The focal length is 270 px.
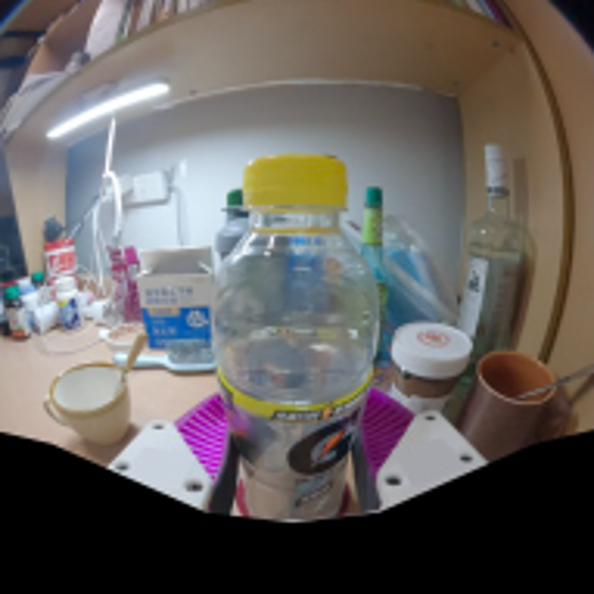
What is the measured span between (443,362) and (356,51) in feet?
1.338

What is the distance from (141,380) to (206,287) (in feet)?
0.583

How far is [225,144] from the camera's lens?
0.555 m

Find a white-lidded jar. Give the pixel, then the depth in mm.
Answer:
[430, 356], 213 mm

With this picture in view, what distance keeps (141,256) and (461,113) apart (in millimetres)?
637

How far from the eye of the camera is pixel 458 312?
0.325 meters

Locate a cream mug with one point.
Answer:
(88,402)

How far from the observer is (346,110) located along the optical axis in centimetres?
50.1

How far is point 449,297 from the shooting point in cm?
33.5

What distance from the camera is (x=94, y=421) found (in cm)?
17.0

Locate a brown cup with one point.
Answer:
[511,402]

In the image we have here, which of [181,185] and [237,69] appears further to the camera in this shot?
[181,185]

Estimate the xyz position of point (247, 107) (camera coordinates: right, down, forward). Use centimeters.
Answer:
(-11.8, -44.4, 51.9)

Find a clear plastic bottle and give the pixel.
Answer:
[293,318]

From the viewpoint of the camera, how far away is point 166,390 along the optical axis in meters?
0.317

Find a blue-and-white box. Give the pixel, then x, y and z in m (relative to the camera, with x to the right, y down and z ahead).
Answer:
[175,309], at (-0.195, 0.023, 0.408)

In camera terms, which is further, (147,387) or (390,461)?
(147,387)

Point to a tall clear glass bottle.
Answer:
(496, 265)

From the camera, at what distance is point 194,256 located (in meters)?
0.405

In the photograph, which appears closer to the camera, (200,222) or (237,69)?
(237,69)

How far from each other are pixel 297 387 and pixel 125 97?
0.472m

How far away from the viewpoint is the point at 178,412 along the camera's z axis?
280mm

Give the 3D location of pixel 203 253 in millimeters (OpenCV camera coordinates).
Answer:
(-146, -67, 405)
